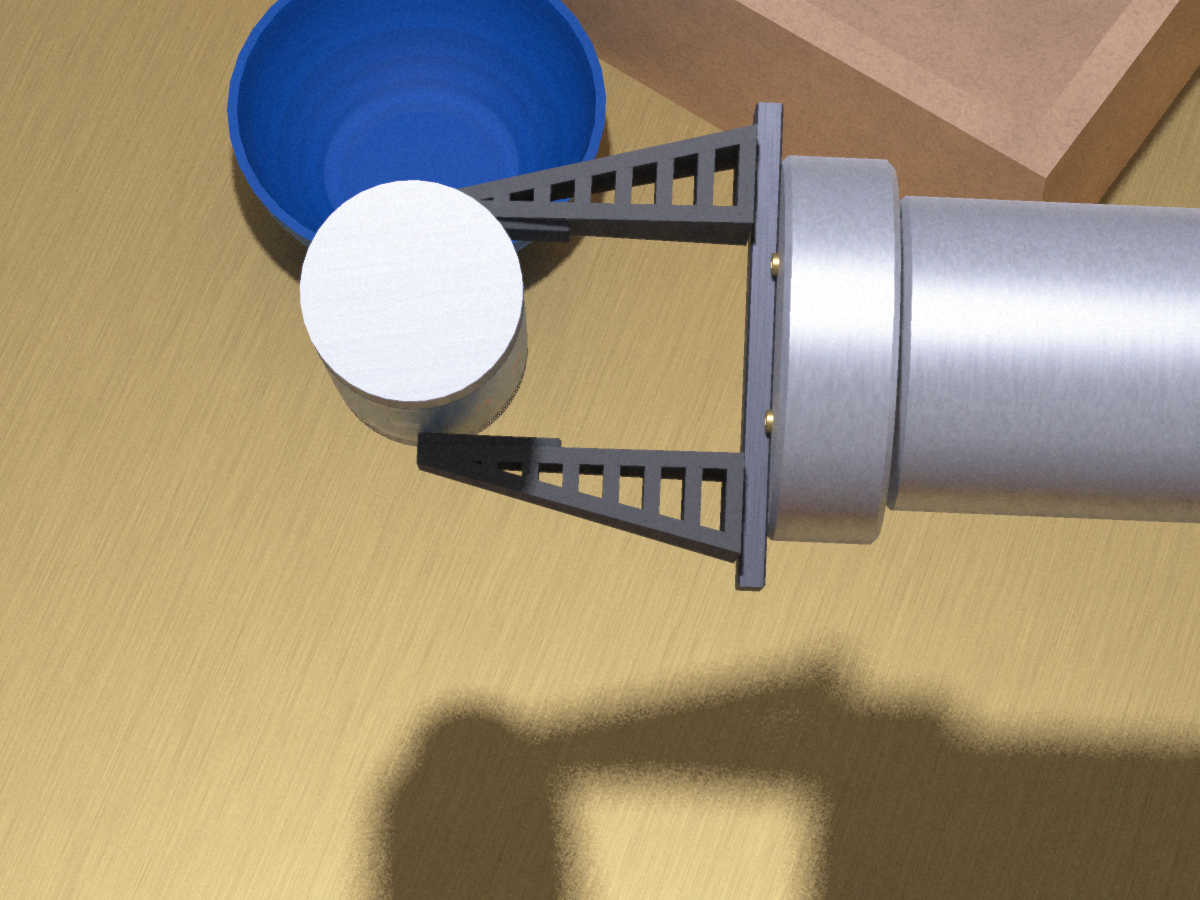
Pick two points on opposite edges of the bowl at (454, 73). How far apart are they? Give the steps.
Actual size ≈ 11.3 cm
Endpoints: (232, 142), (585, 33)
Apparent size = √((585 − 232)² + (142 − 33)²) = 369 px
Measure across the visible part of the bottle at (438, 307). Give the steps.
Actual size ≈ 4.4 cm
Endpoints: (308, 331), (523, 292)
Apparent size = √((523 − 308)² + (331 − 292)²) = 219 px
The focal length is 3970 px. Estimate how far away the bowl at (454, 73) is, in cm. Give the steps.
Distance from the camera = focal length × actual size / apparent size = 3970 × 11.3 / 369 = 121.6 cm
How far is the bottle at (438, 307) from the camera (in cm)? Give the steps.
Distance from the camera = focal length × actual size / apparent size = 3970 × 4.4 / 219 = 79.8 cm
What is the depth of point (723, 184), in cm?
124.2
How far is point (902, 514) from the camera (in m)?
1.19
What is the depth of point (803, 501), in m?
0.84
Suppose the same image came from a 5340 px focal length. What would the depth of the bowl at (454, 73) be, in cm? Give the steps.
Distance from the camera = focal length × actual size / apparent size = 5340 × 11.3 / 369 = 163.5 cm
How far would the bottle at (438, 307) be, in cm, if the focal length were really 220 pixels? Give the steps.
Distance from the camera = focal length × actual size / apparent size = 220 × 4.4 / 219 = 4.4 cm
